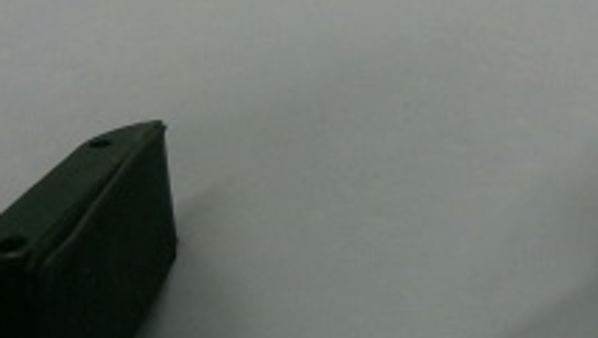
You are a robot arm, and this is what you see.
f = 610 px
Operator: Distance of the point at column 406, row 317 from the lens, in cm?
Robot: ~10 centimetres
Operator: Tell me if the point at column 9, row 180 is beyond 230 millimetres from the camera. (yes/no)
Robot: no
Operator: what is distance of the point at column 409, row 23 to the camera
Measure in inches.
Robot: ~5 inches
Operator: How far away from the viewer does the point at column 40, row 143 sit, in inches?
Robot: ~5 inches
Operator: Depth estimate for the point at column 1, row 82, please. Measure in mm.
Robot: ~127 millimetres
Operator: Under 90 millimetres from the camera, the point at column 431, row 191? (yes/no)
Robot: no
